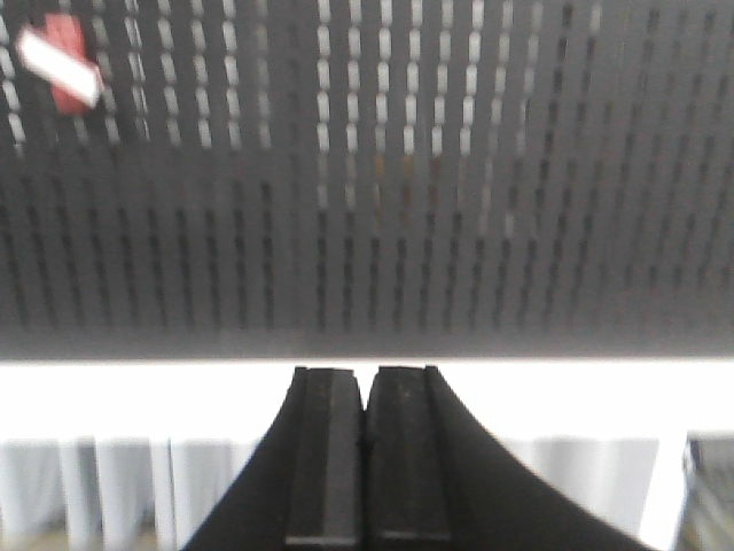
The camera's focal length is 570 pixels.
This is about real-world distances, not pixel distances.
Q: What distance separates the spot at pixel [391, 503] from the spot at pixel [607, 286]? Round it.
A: 31 centimeters
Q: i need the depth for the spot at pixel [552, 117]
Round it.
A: 32 centimeters
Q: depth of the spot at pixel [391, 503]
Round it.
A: 7 centimeters
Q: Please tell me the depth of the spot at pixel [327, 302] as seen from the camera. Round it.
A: 34 centimeters
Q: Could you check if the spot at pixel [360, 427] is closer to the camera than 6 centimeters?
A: no
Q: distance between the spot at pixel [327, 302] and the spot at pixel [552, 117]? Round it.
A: 17 centimeters
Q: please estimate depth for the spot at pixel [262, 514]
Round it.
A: 7 centimeters
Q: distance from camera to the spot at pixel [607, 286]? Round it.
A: 35 centimeters
